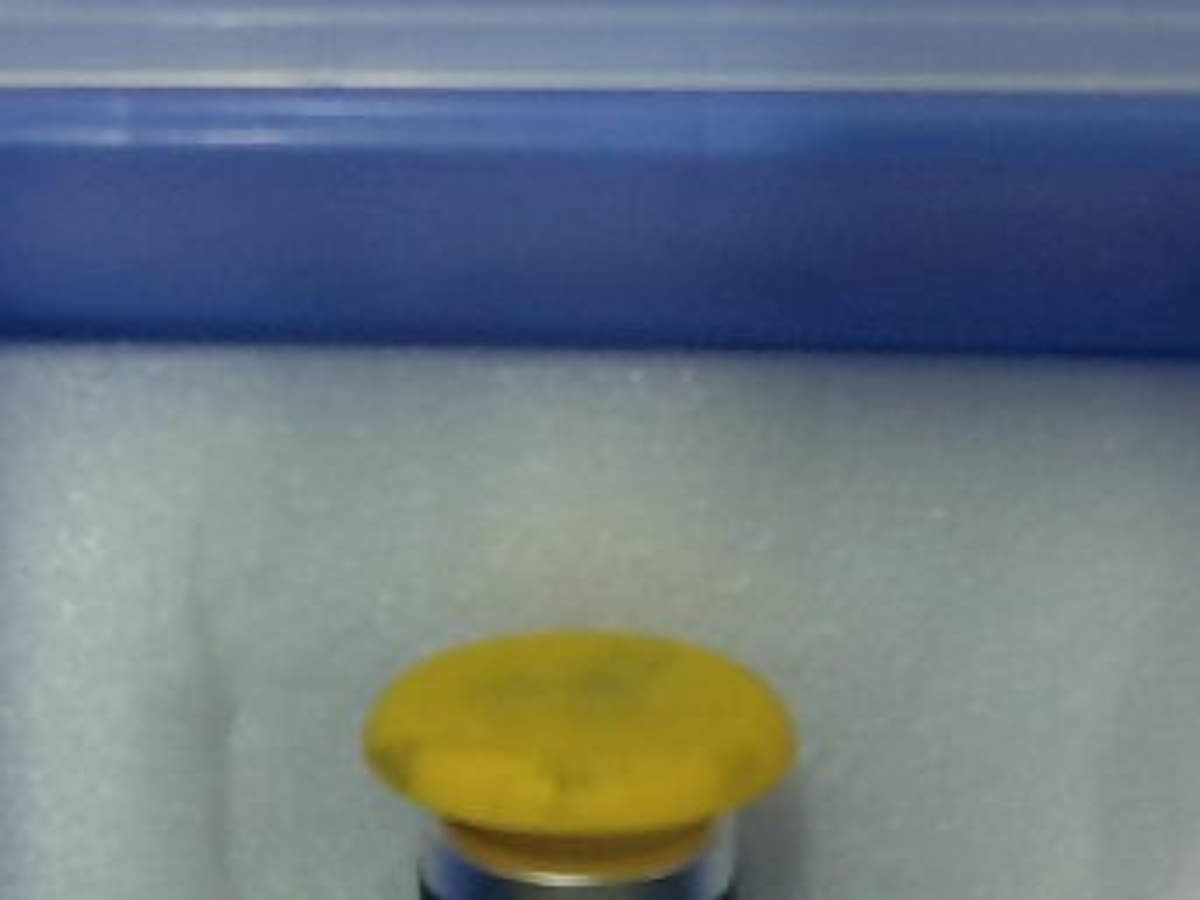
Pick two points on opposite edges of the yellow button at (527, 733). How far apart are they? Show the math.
Physical size ~ 3.7 cm
Opposite edges: (369, 733), (792, 733)
Size in pixels = 792 - 369 = 423 px
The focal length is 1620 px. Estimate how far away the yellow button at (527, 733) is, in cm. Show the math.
Distance from the camera = focal length * physical size / size in pixels = 1620 * 3.7 / 423 = 14.2 cm
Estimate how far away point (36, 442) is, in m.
0.17
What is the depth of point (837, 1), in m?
0.12
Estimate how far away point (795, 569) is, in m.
0.17
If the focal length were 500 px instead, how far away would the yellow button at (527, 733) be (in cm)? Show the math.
Distance from the camera = focal length * physical size / size in pixels = 500 * 3.7 / 423 = 4.4 cm
